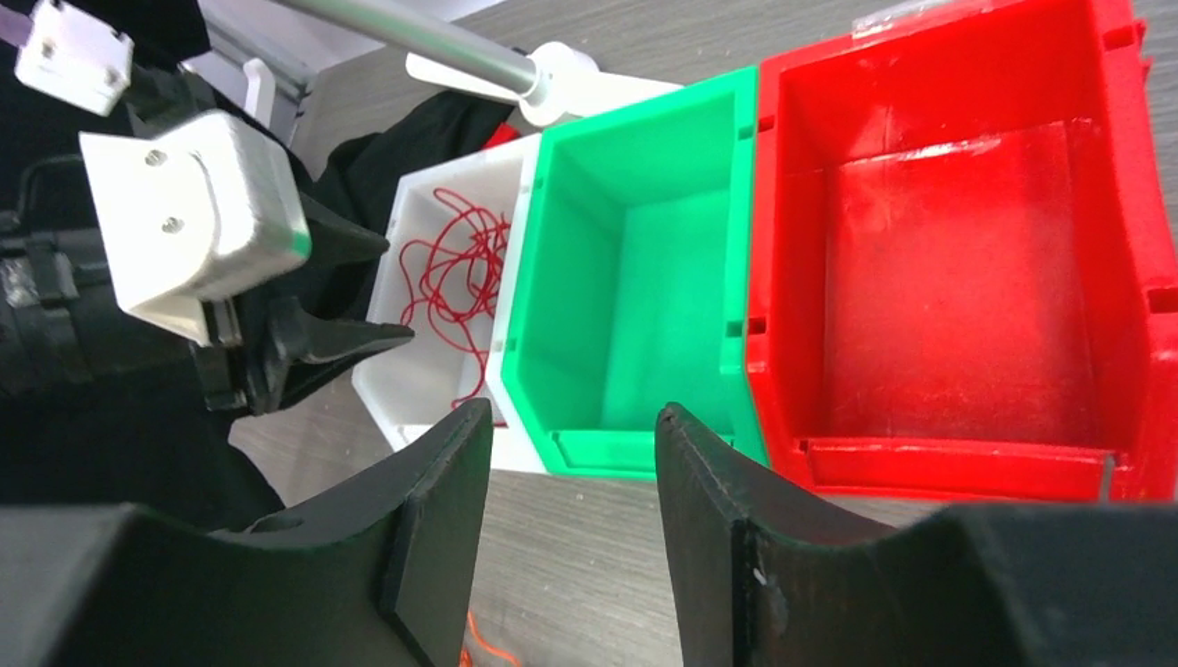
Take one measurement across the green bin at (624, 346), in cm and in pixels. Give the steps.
Real size ≈ 18.1 cm
Edges: (626, 109), (635, 477)
Apparent size = sqrt((635 - 626)^2 + (477 - 109)^2) = 368 px
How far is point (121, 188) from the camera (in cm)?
15.5
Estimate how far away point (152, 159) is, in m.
0.155
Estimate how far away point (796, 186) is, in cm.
26.3
